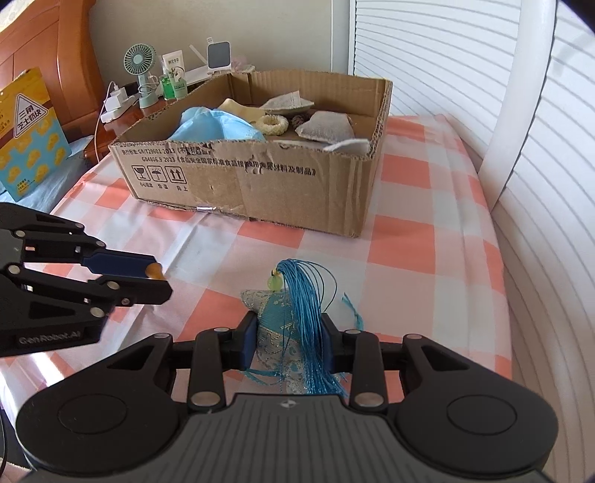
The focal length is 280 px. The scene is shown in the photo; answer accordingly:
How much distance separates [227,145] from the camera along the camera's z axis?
0.182 m

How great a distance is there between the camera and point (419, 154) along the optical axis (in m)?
0.299

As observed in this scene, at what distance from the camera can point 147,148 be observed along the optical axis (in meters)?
0.207

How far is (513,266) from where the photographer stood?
25.4 cm

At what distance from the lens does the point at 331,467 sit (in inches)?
1.59

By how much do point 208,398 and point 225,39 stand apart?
101.9cm

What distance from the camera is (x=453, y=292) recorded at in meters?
0.181

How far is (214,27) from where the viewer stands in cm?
66.5

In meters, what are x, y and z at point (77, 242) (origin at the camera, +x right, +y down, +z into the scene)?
(-0.139, -0.008, 0.142)

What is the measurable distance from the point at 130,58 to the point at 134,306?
2.591 ft

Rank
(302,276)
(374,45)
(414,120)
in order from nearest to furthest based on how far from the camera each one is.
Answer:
(302,276)
(414,120)
(374,45)

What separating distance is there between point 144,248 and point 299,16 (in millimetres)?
910

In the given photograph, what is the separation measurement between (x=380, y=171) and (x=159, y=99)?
2.478 ft

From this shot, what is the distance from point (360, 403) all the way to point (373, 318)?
12.2 centimetres

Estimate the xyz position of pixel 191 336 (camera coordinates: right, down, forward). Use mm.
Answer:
(-68, 57, 178)

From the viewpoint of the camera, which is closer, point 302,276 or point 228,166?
point 302,276

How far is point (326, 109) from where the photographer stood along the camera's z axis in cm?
36.7

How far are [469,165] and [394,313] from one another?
9.89 inches

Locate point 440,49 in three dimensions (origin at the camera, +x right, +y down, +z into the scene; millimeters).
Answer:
(263, -358, 329)

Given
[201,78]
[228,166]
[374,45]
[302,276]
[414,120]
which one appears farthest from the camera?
[201,78]

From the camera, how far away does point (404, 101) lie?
20.55 inches

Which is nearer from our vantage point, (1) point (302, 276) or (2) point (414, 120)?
(1) point (302, 276)
